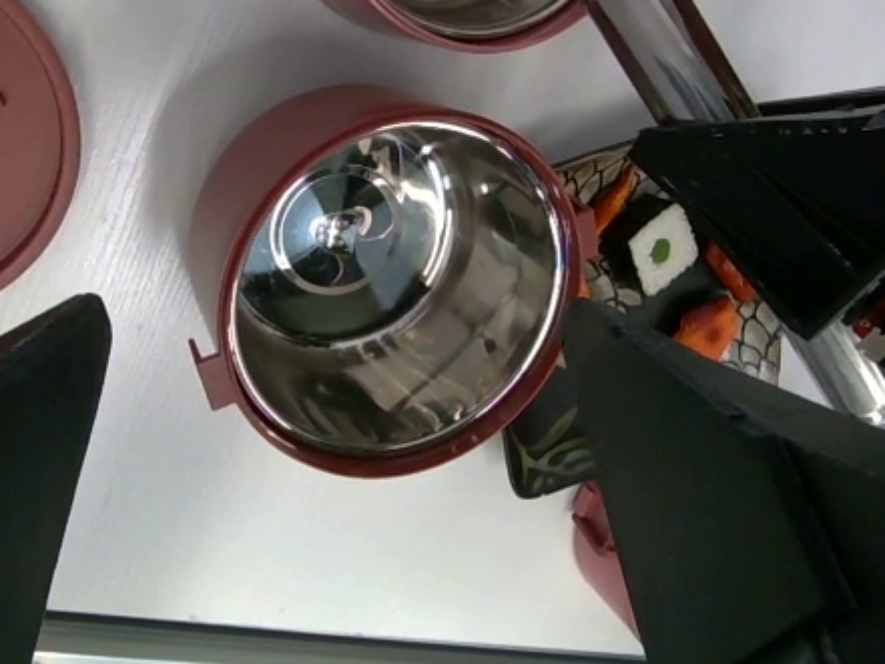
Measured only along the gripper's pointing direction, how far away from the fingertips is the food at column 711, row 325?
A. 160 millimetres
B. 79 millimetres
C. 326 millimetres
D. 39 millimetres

A

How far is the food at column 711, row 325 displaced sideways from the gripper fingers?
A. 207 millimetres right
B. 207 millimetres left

A

